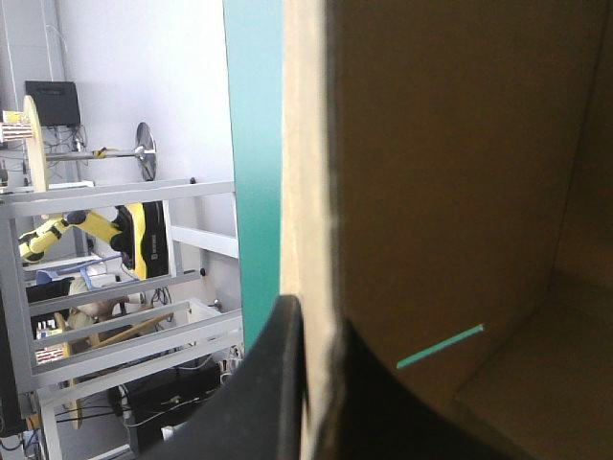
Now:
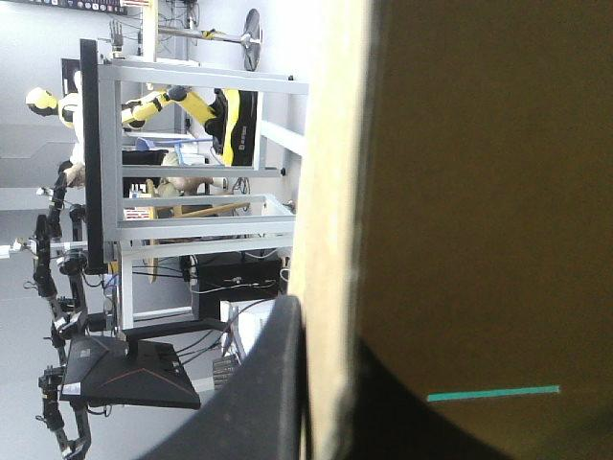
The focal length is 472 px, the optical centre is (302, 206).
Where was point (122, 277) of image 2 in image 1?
[44, 431]
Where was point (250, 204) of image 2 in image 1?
[174, 314]
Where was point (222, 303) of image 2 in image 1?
[164, 430]
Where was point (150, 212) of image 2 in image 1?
[64, 348]
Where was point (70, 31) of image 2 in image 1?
out of view
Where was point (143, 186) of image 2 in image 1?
[51, 322]
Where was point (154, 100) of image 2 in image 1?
[52, 228]
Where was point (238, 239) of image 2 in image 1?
[168, 354]
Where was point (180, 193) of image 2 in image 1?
[94, 319]
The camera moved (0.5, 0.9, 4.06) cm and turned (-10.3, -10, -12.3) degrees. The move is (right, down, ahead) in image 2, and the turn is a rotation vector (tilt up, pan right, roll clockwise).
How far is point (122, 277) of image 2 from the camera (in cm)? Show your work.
Match in image 1: (44, 431)
Lens distortion: small
Without the rotation = (44, 431) rotated by (10.3, 10, 12.3) degrees = (125, 279)
Shift in x = 125 - 122 = 3 px, too small to triangulate
Depth ≈ 190.5 cm
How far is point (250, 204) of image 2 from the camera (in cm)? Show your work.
Match in image 1: (174, 314)
Lens distortion: small
Without the rotation = (174, 314) rotated by (10.3, 10, 12.3) degrees = (251, 206)
Shift in y = 206 - 204 = 2 px, too small to triangulate
Depth ≈ 339.1 cm
